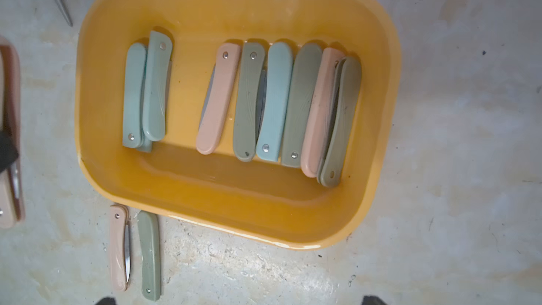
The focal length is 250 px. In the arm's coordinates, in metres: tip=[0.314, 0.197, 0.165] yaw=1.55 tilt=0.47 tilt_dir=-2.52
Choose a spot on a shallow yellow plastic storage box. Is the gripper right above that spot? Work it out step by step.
Shallow yellow plastic storage box: at (257, 200)
Spot straight below the gripper: (287, 198)
Offset right in the image ≈ -0.027 m
Offset up in the image ≈ -0.003 m
Image right, in the arm's axes = (cos(yaw), sin(yaw)) = (cos(1.55), sin(1.55)) = (0.021, 1.000)
Image up, in the arm's axes = (-sin(yaw), cos(yaw)) = (-1.000, 0.021)
Move = offset right × image right + offset up × image up = -0.027 × (0.021, 1.000) + (-0.003) × (-1.000, 0.021) = (0.002, -0.027) m
New position = tip + move = (0.314, 0.197) + (0.002, -0.027) = (0.316, 0.170) m
Length of the move = √(0.002² + (-0.027)²) = 0.027 m
Lined up (within 0.02 m)? 0.027 ≥ 0.02, so no
